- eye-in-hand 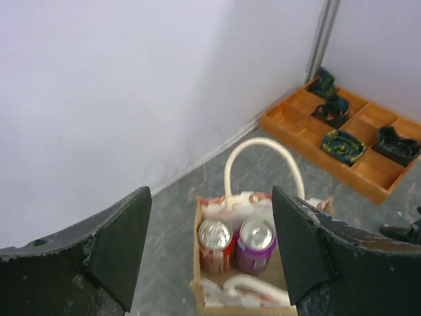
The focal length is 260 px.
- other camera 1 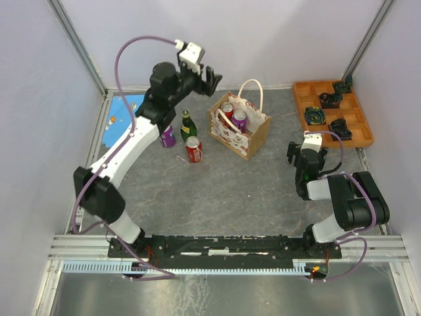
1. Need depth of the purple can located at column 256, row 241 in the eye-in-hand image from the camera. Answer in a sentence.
The depth is 15.5 inches.
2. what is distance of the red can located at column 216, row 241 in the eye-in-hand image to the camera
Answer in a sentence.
The camera is 15.5 inches from the red can located at column 216, row 241 in the eye-in-hand image.
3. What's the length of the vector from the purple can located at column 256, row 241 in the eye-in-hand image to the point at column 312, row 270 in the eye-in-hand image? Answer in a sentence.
The distance is about 12.7 inches.
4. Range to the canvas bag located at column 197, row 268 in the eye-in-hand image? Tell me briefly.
Roughly 13.5 inches.
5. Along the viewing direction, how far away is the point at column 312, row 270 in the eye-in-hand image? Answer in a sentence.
It's roughly 3.4 inches from the lens.
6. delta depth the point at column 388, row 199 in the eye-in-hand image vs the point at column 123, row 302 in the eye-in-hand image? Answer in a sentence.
It's 17.9 inches farther away.
